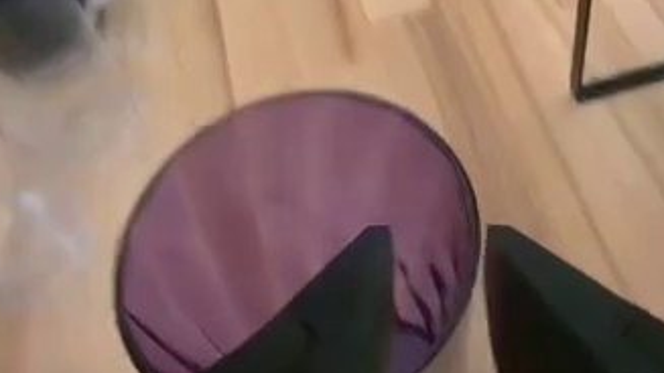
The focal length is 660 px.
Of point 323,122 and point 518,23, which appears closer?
point 323,122

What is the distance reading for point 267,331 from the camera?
7.1cm

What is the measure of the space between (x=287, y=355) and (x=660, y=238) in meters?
0.28

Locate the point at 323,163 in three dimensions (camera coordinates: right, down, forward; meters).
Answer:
(-0.002, -0.007, 0.193)

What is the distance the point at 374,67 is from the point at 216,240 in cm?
22.5

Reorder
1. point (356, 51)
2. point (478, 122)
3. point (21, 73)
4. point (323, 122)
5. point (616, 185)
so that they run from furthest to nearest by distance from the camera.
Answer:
point (21, 73) > point (356, 51) > point (478, 122) > point (616, 185) > point (323, 122)

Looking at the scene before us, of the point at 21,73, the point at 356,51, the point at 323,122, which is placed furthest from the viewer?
the point at 21,73

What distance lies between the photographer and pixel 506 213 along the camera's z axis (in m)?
0.32

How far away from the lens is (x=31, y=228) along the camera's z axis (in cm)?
38.5

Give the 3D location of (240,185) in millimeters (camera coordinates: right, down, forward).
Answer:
(-25, -1, 190)

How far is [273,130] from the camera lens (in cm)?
18.8

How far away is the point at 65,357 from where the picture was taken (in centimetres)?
33.7

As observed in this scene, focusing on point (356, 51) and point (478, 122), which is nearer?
point (478, 122)

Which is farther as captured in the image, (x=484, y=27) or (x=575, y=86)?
(x=484, y=27)

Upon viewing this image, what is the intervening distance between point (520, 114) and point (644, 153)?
0.217 feet

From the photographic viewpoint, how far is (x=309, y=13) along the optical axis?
425 millimetres

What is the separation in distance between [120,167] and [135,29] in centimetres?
11.4

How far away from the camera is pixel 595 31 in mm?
365

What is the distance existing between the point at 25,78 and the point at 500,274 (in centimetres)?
43.2

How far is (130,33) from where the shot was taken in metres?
0.45

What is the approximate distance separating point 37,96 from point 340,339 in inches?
16.70

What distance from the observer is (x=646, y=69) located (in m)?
0.34

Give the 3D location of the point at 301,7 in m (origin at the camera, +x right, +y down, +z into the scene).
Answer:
(-0.019, -0.118, 0.429)
